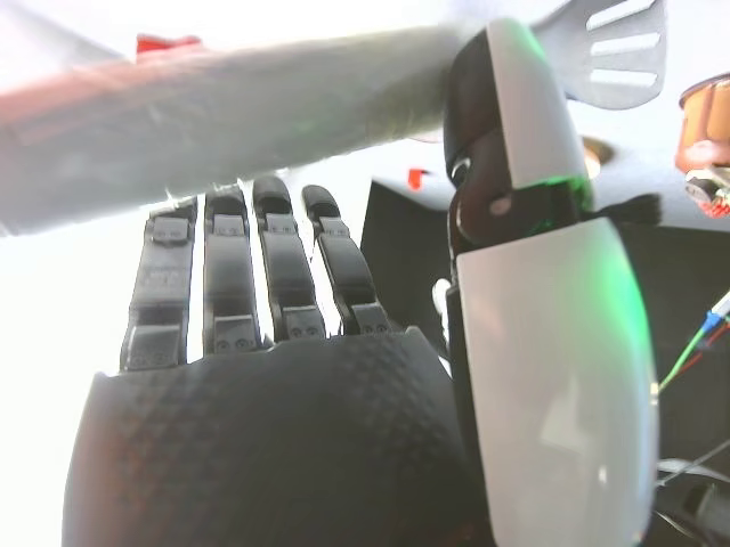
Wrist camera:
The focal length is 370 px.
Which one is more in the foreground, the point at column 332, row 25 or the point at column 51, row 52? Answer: the point at column 332, row 25
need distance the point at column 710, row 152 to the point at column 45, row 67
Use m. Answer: 0.421 m
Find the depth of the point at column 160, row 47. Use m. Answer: 0.233 m
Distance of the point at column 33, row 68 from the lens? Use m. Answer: 0.227 m
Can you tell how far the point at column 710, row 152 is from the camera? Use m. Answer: 0.190 m
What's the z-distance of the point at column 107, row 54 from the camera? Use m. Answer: 0.253 m
